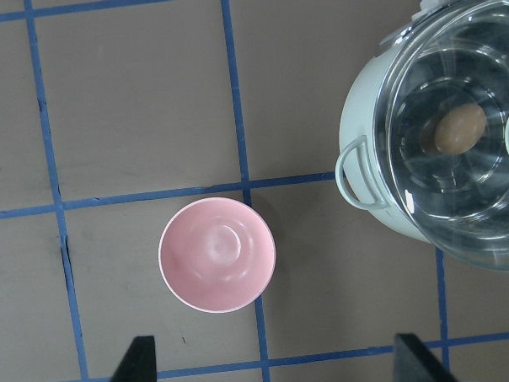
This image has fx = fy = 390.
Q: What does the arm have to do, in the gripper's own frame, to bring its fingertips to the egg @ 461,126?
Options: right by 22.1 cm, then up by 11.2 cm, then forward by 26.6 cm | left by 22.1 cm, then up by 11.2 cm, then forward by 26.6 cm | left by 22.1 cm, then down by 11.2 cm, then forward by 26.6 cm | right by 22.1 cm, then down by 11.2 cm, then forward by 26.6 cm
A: right by 22.1 cm, then up by 11.2 cm, then forward by 26.6 cm
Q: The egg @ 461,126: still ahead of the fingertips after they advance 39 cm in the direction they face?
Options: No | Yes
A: No
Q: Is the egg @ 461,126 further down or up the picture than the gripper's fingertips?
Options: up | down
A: up
